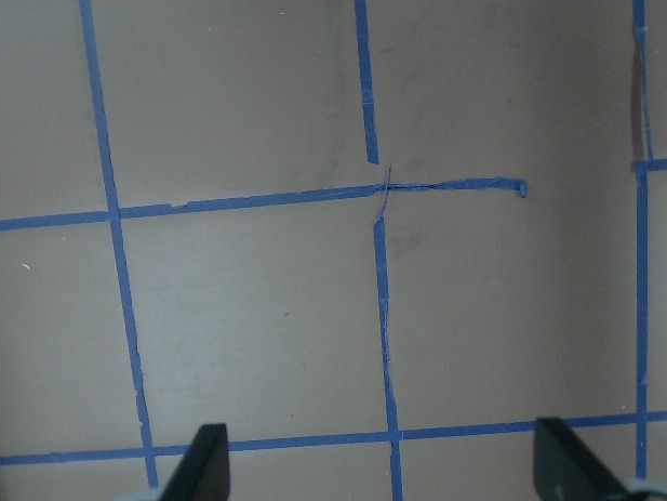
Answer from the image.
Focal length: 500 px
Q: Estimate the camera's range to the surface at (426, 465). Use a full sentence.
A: The estimated depth of the surface at (426, 465) from the camera is 19.3 inches.
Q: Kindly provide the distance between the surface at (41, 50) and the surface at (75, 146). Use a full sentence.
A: The estimated distance from the surface at (75, 146) to the surface at (41, 50) is 3.5 inches.
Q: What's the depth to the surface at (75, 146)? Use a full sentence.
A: The estimated depth of the surface at (75, 146) from the camera is 18.1 inches.
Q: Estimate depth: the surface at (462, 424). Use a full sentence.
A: Looking through the camera, the surface at (462, 424) is about 19.0 inches away.
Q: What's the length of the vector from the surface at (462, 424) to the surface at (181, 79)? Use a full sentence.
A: Going straight from the surface at (462, 424) to the surface at (181, 79) covers 16.3 inches.
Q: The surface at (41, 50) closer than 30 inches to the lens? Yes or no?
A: yes
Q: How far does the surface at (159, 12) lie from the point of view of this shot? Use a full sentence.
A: The surface at (159, 12) has a depth from the camera of 17.3 inches.
